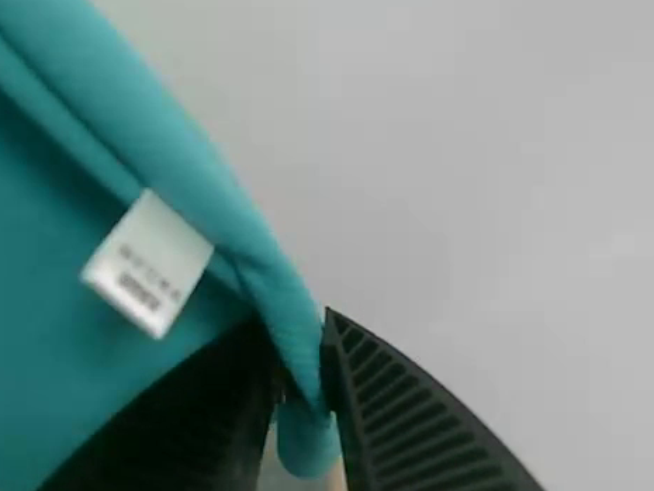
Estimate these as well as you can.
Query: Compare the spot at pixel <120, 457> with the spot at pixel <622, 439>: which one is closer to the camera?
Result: the spot at pixel <120, 457>
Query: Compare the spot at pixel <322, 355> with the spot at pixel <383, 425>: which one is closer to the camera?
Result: the spot at pixel <383, 425>
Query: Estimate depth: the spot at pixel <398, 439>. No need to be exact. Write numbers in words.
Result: nine centimetres
